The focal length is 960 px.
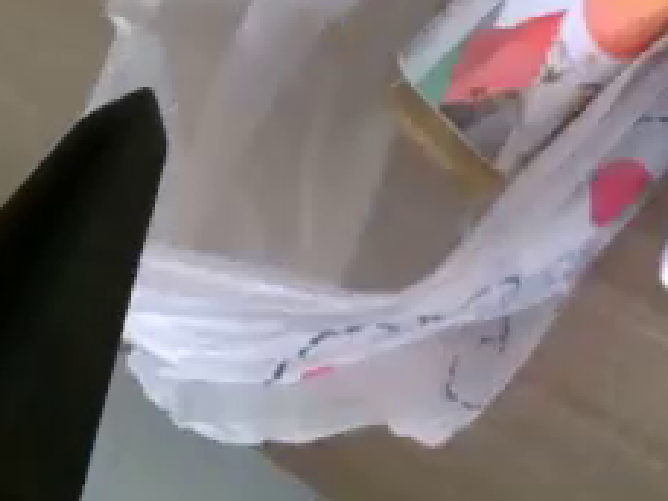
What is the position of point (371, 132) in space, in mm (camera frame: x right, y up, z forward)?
(17, 50, 402)

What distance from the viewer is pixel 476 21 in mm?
333

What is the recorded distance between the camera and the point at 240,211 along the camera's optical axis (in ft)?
1.37

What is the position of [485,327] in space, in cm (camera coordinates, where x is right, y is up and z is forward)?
(5.4, -2.7, 33.4)

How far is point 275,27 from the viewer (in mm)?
406

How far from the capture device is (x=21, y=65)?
21.09 inches

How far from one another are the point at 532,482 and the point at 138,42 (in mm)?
235

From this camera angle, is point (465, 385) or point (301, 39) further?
point (301, 39)

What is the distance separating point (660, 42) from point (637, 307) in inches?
3.96

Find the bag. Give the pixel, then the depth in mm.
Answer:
[281,24], 407 mm

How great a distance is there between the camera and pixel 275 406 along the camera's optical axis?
0.33m

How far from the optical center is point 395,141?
0.40 metres

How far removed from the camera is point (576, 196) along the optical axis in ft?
0.99

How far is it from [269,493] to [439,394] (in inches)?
39.87

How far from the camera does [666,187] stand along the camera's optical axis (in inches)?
13.69

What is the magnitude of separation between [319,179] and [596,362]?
5.48 inches

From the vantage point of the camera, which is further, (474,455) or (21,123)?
(21,123)
